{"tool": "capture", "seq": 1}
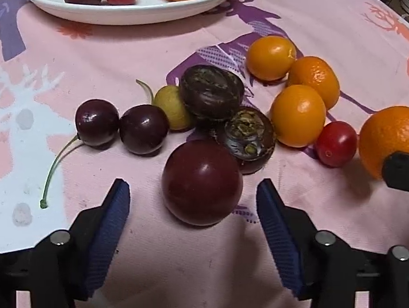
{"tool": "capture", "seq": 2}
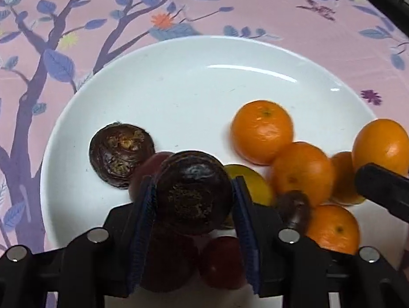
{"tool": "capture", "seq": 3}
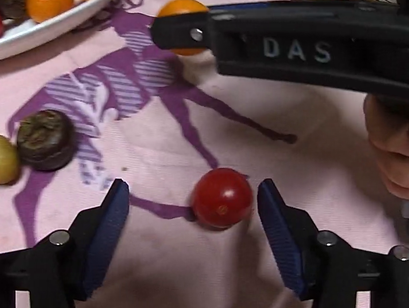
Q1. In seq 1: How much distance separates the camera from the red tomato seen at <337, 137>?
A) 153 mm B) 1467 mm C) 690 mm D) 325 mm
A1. A

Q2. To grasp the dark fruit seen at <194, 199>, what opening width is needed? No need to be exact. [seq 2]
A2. 30 mm

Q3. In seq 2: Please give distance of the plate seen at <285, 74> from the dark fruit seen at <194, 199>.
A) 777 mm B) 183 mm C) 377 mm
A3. B

